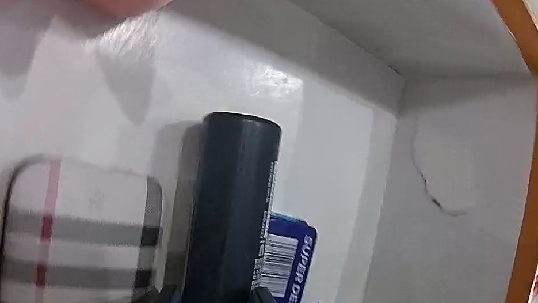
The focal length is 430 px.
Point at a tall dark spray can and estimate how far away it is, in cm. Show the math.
Pixel: (235, 203)
Edges: (185, 261), (260, 271)
Size in pixels = √((260 - 185)² + (271 - 261)²) = 76 px
True size ≈ 2.5 cm
Depth = focal length × true size / size in pixels = 430 × 2.5 / 76 = 14.1 cm
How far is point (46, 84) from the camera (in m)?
0.127
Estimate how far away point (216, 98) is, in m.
0.172
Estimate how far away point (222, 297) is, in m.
0.136
